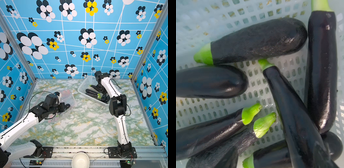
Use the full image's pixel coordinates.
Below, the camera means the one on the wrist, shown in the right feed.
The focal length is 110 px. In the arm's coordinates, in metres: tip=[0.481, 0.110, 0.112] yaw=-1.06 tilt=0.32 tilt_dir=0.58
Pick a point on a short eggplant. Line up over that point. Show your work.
Short eggplant: at (272, 158)
Spot straight below the gripper: (274, 118)
Error right in the image ~ -0.002 m
Error up in the image ~ -0.048 m
Image right, in the arm's axes = (cos(yaw), sin(yaw)) = (cos(-1.06), sin(-1.06)) = (0.489, -0.872)
Image up, in the arm's axes = (-sin(yaw), cos(yaw)) = (0.872, 0.489)
Move = error right * image right + error up * image up = -0.002 * (0.489, -0.872) + (-0.048) * (0.872, 0.489) = (-0.043, -0.022) m
Goal = tip + move = (0.481, 0.110) + (-0.043, -0.022) = (0.438, 0.088) m
Length of the move = sqrt((-0.043)**2 + (-0.022)**2) = 0.048 m
Lined up already (within 0.02 m)? 0.048 >= 0.02, so no
